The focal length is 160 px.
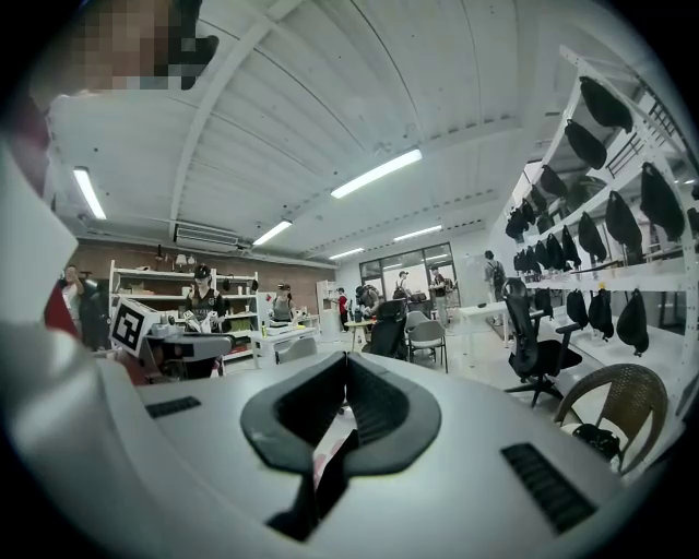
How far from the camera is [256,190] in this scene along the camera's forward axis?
217.6 centimetres

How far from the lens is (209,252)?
3260mm

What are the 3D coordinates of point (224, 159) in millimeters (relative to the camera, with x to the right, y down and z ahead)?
(-1512, -1375, 1477)

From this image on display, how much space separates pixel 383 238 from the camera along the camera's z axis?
15.329 ft

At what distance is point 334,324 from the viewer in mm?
4999

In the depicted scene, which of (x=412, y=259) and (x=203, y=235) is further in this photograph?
(x=412, y=259)

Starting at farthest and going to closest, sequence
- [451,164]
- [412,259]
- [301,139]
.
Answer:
[412,259], [451,164], [301,139]

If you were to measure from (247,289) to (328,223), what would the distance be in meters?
2.466

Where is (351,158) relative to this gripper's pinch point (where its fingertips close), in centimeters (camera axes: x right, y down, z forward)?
(4.1, -153.1, 177.7)

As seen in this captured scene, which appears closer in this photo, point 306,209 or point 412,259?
point 306,209

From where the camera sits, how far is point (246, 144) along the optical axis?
137.8cm

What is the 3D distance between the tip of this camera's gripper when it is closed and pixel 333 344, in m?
4.399

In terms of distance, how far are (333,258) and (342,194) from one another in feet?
10.078

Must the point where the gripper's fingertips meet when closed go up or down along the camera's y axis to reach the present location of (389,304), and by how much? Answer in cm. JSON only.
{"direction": "down", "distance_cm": 19.1}

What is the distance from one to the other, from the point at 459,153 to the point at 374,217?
2167 millimetres

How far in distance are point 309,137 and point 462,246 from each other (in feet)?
15.391

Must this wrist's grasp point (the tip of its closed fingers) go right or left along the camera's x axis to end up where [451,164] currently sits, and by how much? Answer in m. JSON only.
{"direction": "right", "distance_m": 1.564}

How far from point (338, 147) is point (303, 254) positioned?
4.006 metres

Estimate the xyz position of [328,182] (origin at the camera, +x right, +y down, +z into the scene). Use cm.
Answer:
(-30.9, -136.6, 230.7)

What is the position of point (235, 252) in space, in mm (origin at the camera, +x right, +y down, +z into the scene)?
(-2893, -507, 3703)

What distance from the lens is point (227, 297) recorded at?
3000mm

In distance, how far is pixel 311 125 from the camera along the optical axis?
1336 millimetres

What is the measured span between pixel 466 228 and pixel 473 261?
0.992m

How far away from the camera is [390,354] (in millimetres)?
1311

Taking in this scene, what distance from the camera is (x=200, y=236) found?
2.595 m

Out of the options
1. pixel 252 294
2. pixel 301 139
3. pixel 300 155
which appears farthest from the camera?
pixel 252 294

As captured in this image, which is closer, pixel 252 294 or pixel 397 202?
pixel 397 202
